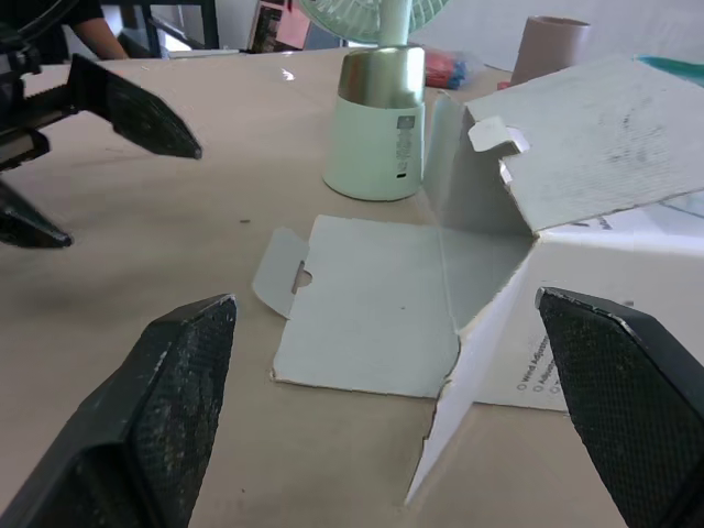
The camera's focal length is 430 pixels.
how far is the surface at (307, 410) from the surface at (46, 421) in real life approximately 3.8 inches
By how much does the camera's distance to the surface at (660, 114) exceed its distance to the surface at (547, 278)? approximately 0.9 inches
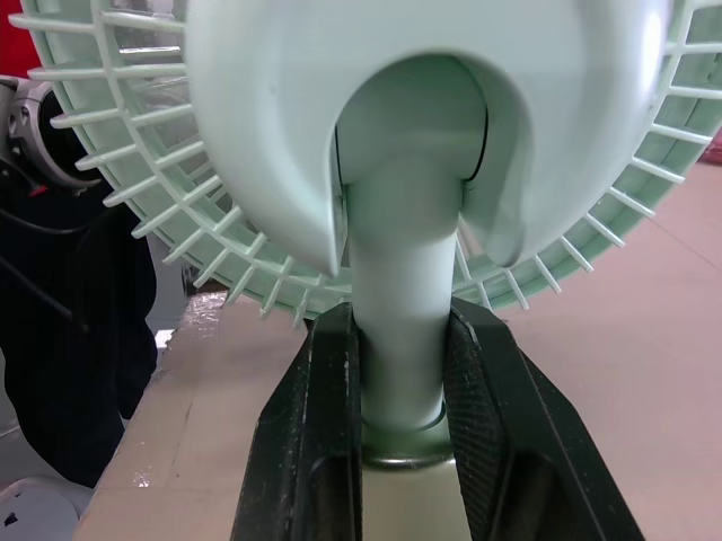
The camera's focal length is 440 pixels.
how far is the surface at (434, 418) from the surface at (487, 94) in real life approximately 2.6 inches
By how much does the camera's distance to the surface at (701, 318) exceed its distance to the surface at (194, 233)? approximately 6.9 inches
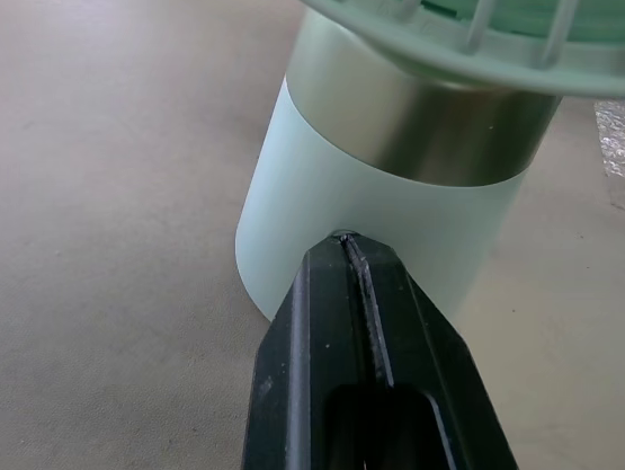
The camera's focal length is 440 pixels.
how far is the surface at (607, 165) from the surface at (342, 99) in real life approximately 8.7 inches
